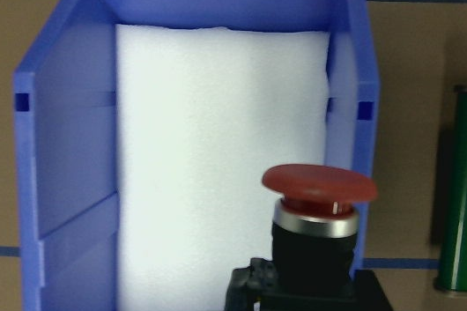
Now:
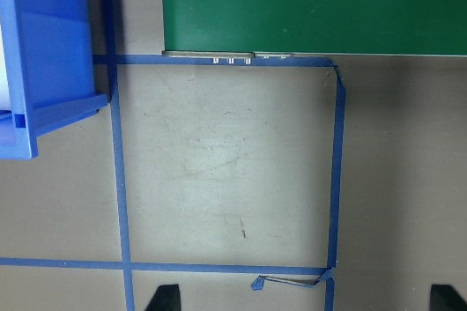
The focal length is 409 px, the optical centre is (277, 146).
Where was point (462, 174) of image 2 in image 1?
out of view
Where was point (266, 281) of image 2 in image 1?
out of view
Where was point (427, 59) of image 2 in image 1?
out of view
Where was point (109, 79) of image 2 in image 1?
hidden
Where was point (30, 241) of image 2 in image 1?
out of view
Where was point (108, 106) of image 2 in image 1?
out of view
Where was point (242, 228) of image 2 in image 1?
out of view
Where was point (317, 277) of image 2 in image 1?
out of view
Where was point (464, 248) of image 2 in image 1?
out of view
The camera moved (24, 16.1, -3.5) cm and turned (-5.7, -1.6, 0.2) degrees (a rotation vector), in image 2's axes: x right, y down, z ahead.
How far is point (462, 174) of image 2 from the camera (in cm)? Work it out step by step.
Same point in image 1: out of view, so can't triangulate
Estimated depth ≈ 44.7 cm
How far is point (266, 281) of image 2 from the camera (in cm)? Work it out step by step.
Same point in image 1: out of view, so can't triangulate
Estimated depth ≈ 48.4 cm
